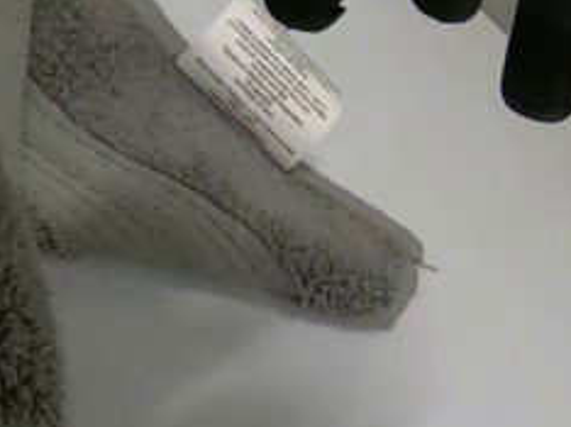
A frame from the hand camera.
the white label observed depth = 0.29 metres
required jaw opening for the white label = 0.03 metres
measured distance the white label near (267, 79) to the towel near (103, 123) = 0.06 metres
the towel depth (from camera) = 0.25 metres
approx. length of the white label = 0.05 metres
